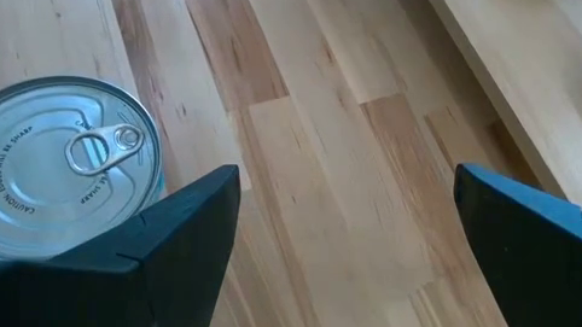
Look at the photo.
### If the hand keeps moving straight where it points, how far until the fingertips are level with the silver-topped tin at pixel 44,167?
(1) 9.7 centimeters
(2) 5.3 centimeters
2

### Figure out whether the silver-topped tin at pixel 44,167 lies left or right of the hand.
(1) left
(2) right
1

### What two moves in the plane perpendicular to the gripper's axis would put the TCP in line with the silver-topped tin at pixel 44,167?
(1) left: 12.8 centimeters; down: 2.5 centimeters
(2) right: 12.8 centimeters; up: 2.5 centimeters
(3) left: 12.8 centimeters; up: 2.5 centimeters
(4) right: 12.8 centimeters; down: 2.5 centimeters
1

